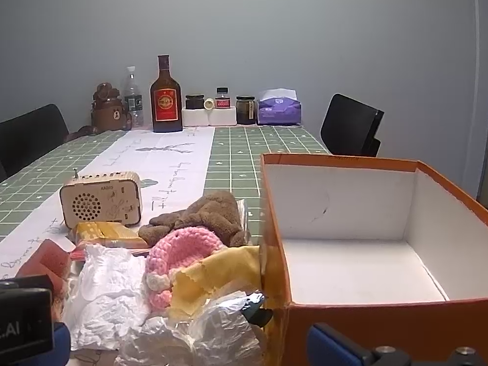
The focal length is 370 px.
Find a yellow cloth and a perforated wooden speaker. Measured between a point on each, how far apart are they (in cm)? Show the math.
Yellow cloth: at (235, 266), depth ≈ 30.7 cm
Perforated wooden speaker: at (112, 196), depth ≈ 52.0 cm
Difference across the image ≈ 17.1 cm
Depth difference = 52.0 − 30.7 = 21.3 cm
Total distance = √(difference across the image² + depth difference²) = √(17.1² + 21.3²) = 27.3 cm
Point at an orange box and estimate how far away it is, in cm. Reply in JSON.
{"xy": [382, 251], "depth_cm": 43.1}
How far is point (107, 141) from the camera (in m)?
1.10
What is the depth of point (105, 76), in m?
1.27
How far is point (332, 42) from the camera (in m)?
1.13
